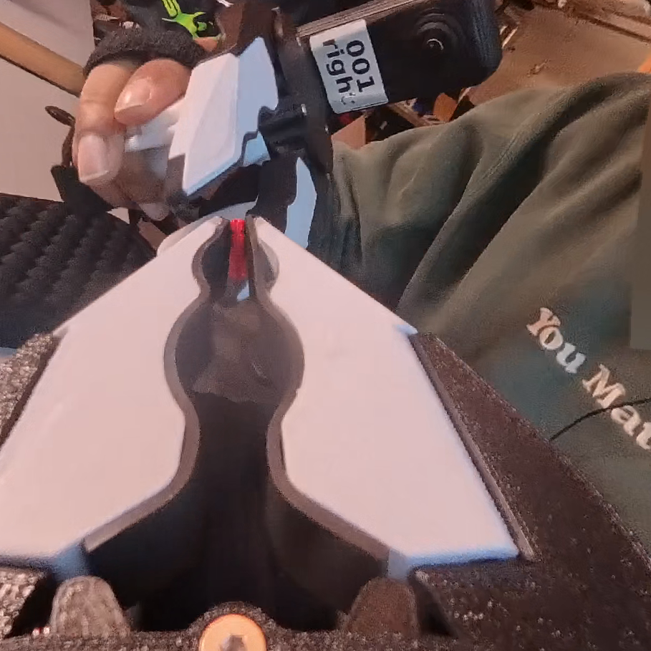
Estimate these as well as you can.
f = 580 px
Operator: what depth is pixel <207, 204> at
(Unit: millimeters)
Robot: 232
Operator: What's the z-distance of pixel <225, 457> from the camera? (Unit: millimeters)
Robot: 299
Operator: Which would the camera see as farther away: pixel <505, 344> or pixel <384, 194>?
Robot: pixel <384, 194>
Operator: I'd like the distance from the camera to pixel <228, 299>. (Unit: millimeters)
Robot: 131
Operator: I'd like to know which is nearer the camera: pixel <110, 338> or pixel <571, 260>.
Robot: pixel <110, 338>
